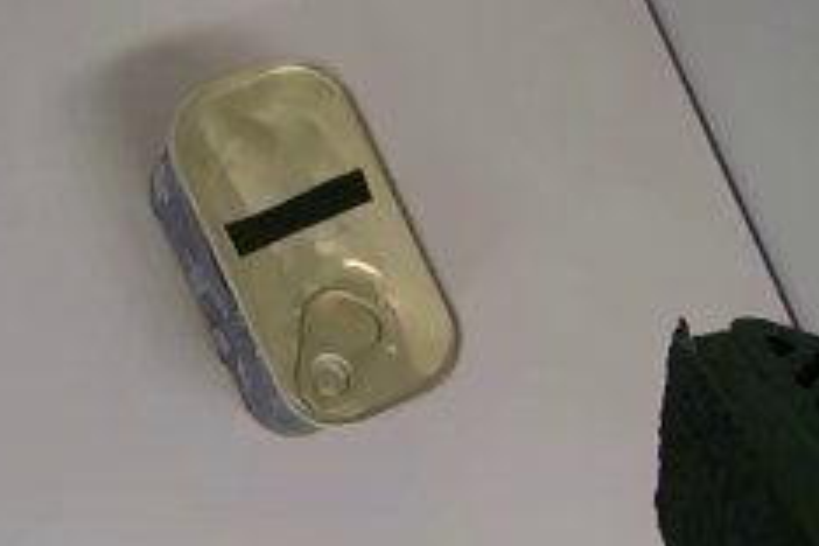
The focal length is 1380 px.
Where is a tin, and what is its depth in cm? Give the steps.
Location: (274, 197)
Edges: (220, 81), (373, 415)
Size in pixels = sqrt((373 - 220)**2 + (415 - 81)**2) = 367 px
Real size ~ 10.0 cm
Depth = focal length * real size / size in pixels = 1380 * 10.0 / 367 = 37.6 cm
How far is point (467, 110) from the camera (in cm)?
45.2
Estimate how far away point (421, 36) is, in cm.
45.3
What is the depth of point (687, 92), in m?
0.478
